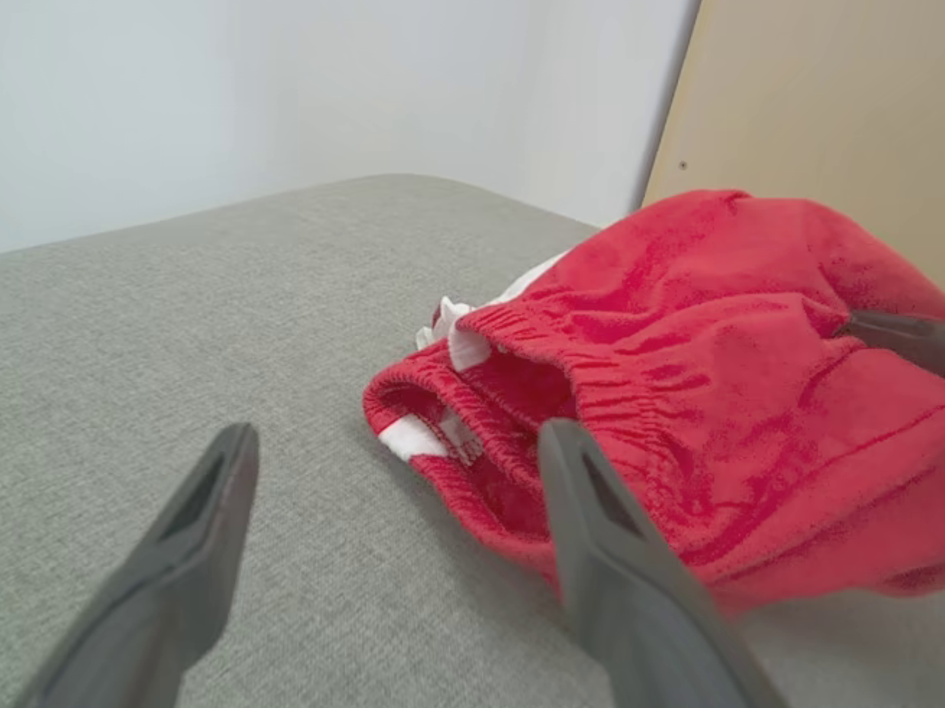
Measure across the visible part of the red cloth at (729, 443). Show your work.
True size ≈ 12.9 cm
Edge pixels: (599, 233), (821, 593)
Size in the image = sqrt((821 - 599)^2 + (593 - 233)^2) = 423 px
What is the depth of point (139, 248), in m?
0.361
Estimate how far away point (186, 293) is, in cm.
30.9
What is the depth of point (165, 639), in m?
0.076
